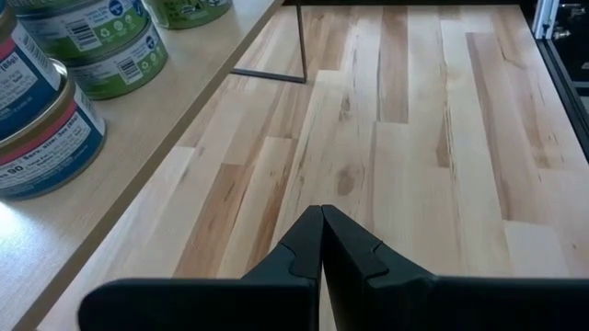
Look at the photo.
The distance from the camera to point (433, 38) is 18.8 in.
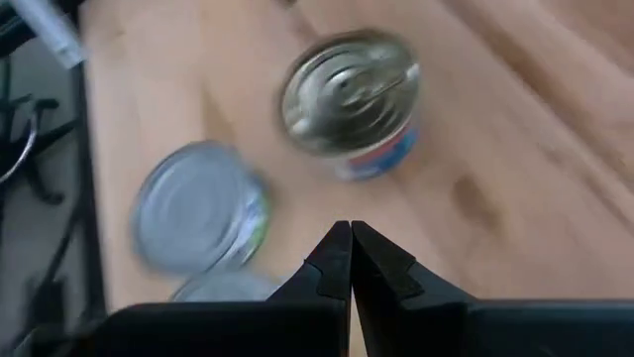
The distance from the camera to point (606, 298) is 5.8 in.
